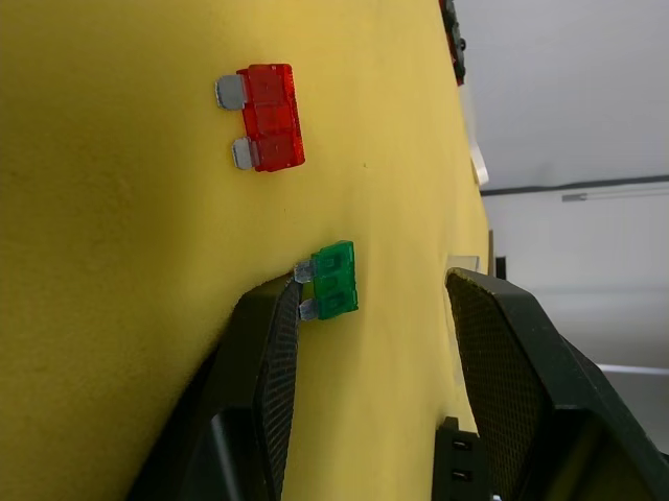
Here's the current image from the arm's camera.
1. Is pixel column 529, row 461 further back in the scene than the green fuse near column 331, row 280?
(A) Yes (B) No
B
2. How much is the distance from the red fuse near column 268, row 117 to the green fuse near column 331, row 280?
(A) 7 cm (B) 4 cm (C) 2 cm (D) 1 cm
B
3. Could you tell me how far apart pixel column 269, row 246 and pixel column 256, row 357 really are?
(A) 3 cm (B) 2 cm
A
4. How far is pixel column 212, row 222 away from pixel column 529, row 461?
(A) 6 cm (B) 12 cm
A
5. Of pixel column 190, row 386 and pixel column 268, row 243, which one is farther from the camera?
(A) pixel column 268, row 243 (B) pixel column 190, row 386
A
